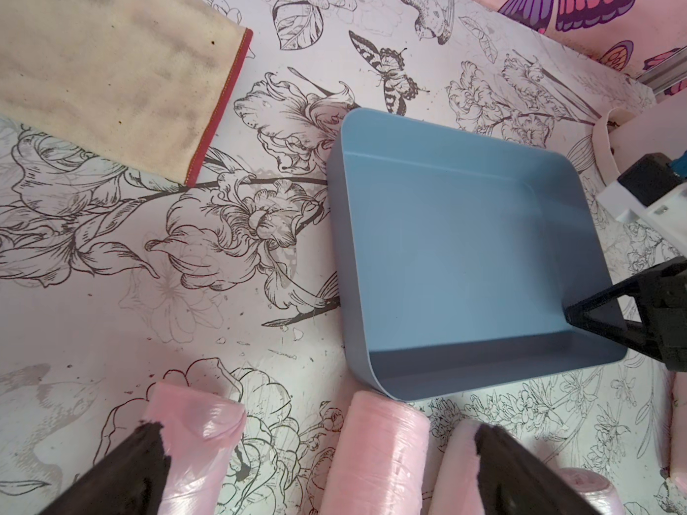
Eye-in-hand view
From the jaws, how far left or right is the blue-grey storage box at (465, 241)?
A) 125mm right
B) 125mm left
A) 125mm right
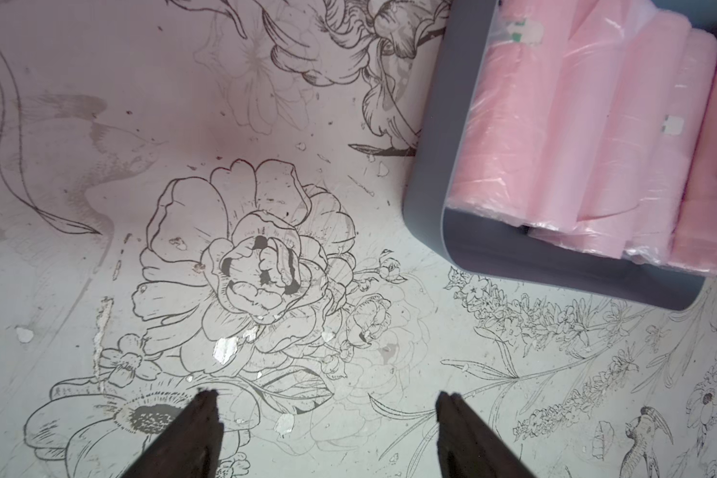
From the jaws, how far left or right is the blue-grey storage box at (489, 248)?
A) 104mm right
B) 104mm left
A) 104mm right
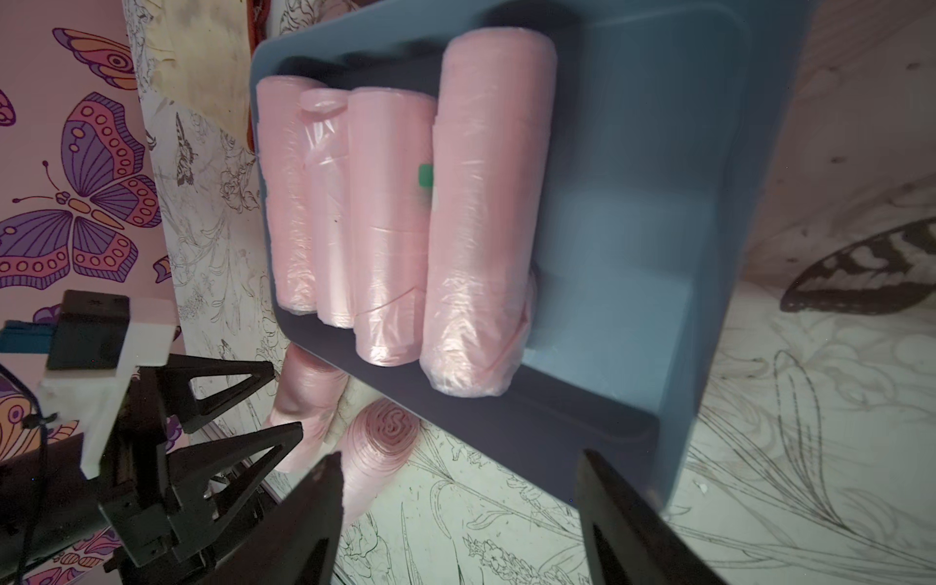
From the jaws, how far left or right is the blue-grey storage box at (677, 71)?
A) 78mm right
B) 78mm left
A) 78mm right
